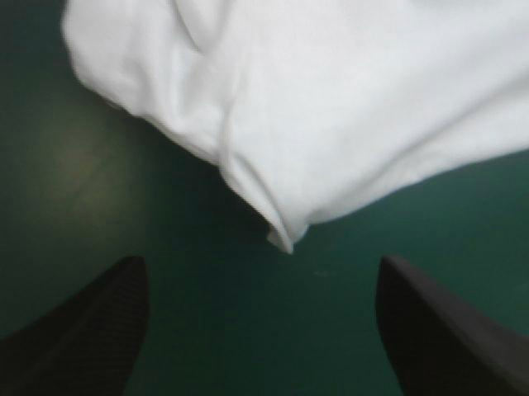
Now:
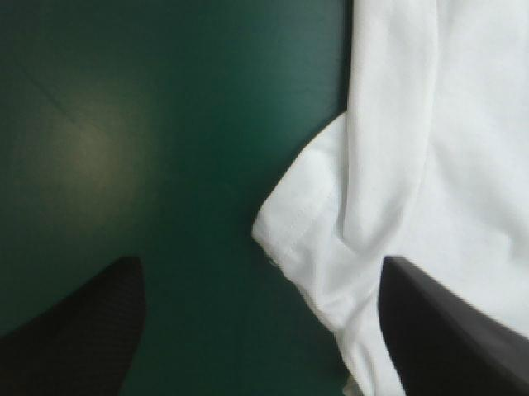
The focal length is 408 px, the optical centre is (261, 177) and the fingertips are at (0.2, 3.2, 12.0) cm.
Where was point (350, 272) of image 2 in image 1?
[201, 75]
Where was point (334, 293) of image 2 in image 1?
[191, 108]
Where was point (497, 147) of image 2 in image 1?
out of view
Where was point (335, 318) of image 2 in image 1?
[202, 139]
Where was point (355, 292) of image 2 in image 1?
[215, 98]
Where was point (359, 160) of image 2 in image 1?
out of view
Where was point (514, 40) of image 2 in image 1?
out of view
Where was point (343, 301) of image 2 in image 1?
[205, 115]
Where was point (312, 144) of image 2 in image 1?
out of view
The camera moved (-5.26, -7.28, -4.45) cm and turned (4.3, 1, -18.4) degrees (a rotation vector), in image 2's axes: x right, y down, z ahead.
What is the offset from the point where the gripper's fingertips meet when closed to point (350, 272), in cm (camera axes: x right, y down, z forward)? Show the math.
Same point in image 1: (201, 75)
Lens distortion: small
Without the rotation = (201, 75) rotated by (-4.3, -1, 18.4) degrees = (225, 92)
Parallax in y = 92 - 272 = -180 px
Pixels from centre = 92 - 177 = -85 px
Depth = (focal length * move down - pixels from centre * move ahead) / parallax = (408 * (-7.28) - (-85) * (-4.45)) / (-180) = (-2970.24 - 378.25) / (-180) = -3348.49 / (-180) = 18.6 cm
Right of the camera = (x - centre x) * depth / focal length = (350 - 261) * 18.6 / 408 = 4.1 cm
Down from the camera = (y - centre y) * depth / focal length = (272 - 177) * 18.6 / 408 = 4.3 cm
From the fingertips = (right, down, depth) - fingertips = (4.1, 4.3, 18.6) - (0.2, 3.2, 12.0) = (3.9, 1.1, 6.6) cm
Is that point where the fingertips would close? no
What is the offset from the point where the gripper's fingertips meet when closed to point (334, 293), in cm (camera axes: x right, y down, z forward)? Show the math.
Same point in image 1: (191, 108)
Lens distortion: small
Without the rotation = (191, 108) rotated by (-4.3, -1, 18.4) degrees = (205, 119)
Parallax in y = 119 - 293 = -174 px
Pixels from centre = 119 - 177 = -58 px
Depth = (focal length * move down - pixels from centre * move ahead) / parallax = (408 * (-7.28) - (-58) * (-4.45)) / (-174) = (-2970.24 - 258.1) / (-174) = -3228.34 / (-174) = 18.6 cm
Right of the camera = (x - centre x) * depth / focal length = (334 - 261) * 18.6 / 408 = 3.3 cm
Down from the camera = (y - centre y) * depth / focal length = (293 - 177) * 18.6 / 408 = 5.3 cm
From the fingertips = (right, down, depth) - fingertips = (3.3, 5.3, 18.6) - (0.2, 3.2, 12.0) = (3.1, 2.1, 6.6) cm
Is that point where the fingertips would close? no
